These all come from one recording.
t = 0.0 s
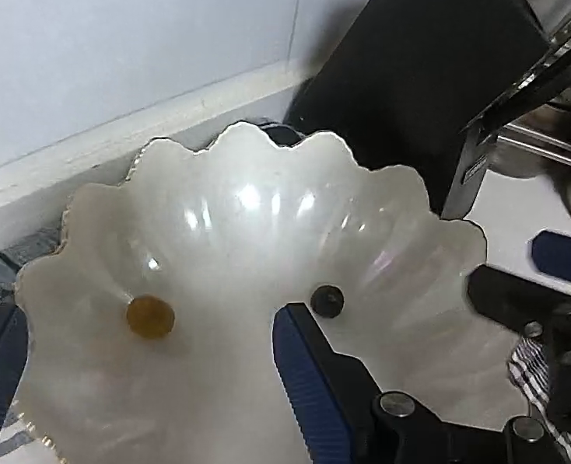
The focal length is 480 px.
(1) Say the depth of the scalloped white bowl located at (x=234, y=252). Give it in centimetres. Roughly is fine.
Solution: By my estimate, the scalloped white bowl located at (x=234, y=252) is 32 cm from the camera.
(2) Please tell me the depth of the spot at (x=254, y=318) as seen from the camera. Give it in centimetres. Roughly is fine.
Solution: The image puts the spot at (x=254, y=318) at a depth of 30 cm.
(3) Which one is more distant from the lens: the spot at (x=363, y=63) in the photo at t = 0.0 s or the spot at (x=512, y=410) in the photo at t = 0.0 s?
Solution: Of the two, the spot at (x=363, y=63) in the photo at t = 0.0 s and the spot at (x=512, y=410) in the photo at t = 0.0 s, the farther is the spot at (x=363, y=63) in the photo at t = 0.0 s.
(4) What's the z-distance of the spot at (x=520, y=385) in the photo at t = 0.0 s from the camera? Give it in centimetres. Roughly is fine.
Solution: From the lens, the spot at (x=520, y=385) in the photo at t = 0.0 s is about 32 cm away.
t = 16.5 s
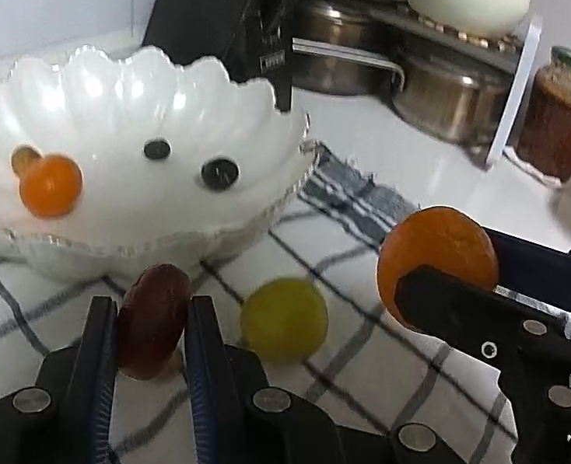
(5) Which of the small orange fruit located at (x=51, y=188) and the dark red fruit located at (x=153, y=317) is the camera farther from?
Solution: Checking the small orange fruit located at (x=51, y=188) against the dark red fruit located at (x=153, y=317), the farther from the camera turns out to be the small orange fruit.
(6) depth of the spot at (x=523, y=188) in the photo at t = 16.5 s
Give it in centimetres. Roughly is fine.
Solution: In camera coordinates, the spot at (x=523, y=188) in the photo at t = 16.5 s has a depth of 51 cm.
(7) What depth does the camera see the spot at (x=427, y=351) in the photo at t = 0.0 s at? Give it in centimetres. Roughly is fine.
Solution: In camera coordinates, the spot at (x=427, y=351) in the photo at t = 0.0 s has a depth of 30 cm.
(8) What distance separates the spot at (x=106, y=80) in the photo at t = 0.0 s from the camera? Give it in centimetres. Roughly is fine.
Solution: The spot at (x=106, y=80) in the photo at t = 0.0 s sits 29 cm from the camera.
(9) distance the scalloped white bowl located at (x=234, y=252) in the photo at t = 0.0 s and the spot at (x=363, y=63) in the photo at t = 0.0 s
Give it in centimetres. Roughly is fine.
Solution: The Euclidean distance from the scalloped white bowl located at (x=234, y=252) in the photo at t = 0.0 s to the spot at (x=363, y=63) in the photo at t = 0.0 s measures 16 cm.
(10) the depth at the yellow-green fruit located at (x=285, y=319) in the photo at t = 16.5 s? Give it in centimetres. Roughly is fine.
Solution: From where the picture was taken, the yellow-green fruit located at (x=285, y=319) in the photo at t = 16.5 s is about 25 cm away.
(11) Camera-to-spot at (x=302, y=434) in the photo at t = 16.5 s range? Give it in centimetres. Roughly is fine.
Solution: The spot at (x=302, y=434) in the photo at t = 16.5 s has a depth from the camera of 7 cm.
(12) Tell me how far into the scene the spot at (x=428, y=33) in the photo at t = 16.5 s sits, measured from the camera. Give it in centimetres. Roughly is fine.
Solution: The camera sees the spot at (x=428, y=33) in the photo at t = 16.5 s at a depth of 47 cm.
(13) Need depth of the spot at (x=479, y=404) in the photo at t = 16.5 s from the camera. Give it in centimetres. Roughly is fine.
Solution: In camera coordinates, the spot at (x=479, y=404) in the photo at t = 16.5 s has a depth of 27 cm.
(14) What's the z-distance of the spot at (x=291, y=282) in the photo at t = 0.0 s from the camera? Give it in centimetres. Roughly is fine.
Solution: The camera's distance to the spot at (x=291, y=282) in the photo at t = 0.0 s comes out to 32 cm.
